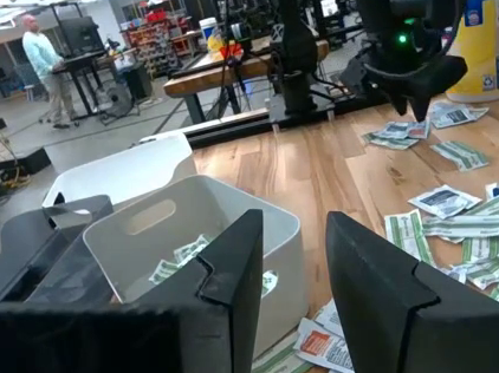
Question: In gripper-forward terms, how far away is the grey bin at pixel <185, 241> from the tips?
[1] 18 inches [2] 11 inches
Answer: 2

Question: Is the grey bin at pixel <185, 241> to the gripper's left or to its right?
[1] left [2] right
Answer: 1

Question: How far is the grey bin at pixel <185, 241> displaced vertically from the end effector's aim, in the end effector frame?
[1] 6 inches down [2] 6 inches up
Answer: 1

